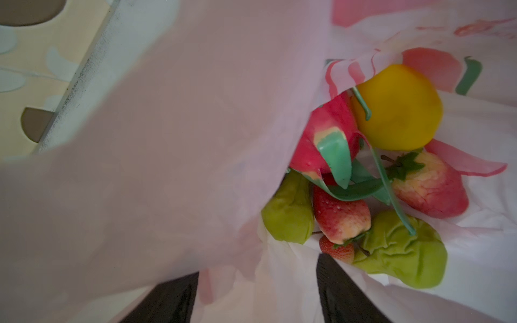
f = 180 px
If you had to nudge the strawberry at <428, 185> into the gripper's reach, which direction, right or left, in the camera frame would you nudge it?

left

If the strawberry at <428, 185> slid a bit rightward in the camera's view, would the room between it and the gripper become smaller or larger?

larger

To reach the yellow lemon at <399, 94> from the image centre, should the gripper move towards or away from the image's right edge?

towards

